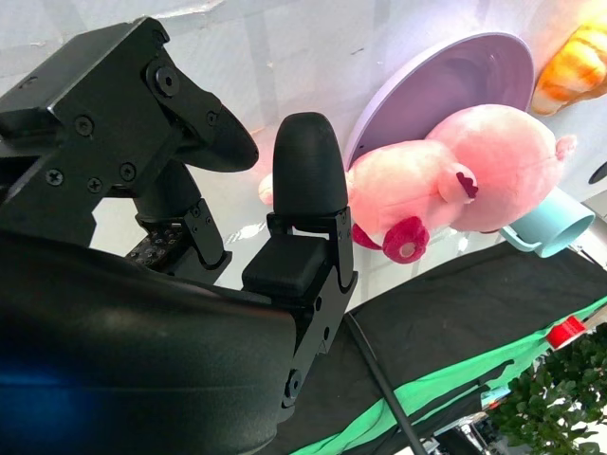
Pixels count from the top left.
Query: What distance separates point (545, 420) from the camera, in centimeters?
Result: Approx. 334.1 cm
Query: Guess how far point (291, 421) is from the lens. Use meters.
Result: Approx. 0.708 m
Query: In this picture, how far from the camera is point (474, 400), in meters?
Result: Approx. 1.247 m
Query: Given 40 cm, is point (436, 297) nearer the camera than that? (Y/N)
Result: N
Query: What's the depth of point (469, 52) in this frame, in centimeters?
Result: Approx. 28.4 cm
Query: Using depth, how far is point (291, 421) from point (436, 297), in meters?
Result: Approx. 0.431 m
